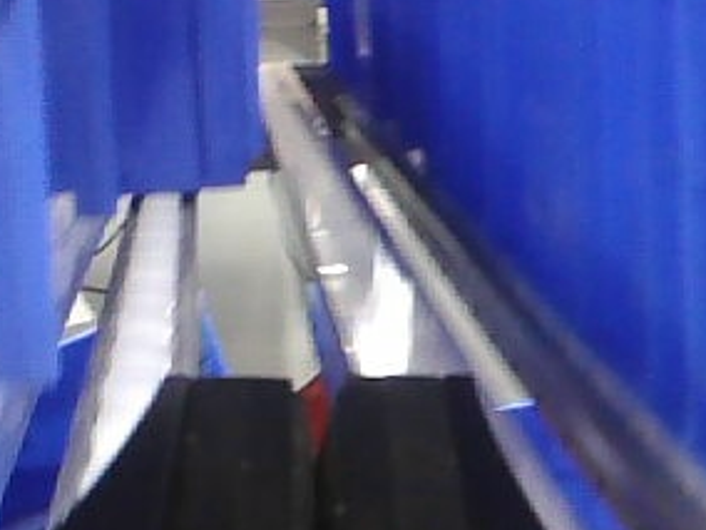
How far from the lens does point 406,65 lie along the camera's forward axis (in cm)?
71.1

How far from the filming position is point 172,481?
0.099 meters

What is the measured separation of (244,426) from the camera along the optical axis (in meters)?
0.105

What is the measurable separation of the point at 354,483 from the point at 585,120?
340 mm

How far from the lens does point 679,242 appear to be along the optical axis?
13.73 inches

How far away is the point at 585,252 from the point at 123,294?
0.220m

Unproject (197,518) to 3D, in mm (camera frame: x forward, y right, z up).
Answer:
(95, -12, -19)

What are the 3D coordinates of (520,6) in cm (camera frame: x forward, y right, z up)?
(49.0, 6.9, 10.5)

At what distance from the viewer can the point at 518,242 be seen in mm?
536

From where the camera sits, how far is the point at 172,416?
10.8cm

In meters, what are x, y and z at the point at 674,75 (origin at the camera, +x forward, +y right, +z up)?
(0.337, 0.089, 0.052)

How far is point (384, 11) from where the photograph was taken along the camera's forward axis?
0.760 m

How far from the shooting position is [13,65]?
1.188 ft

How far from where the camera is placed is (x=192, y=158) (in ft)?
2.299

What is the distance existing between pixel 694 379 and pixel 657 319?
0.028 metres
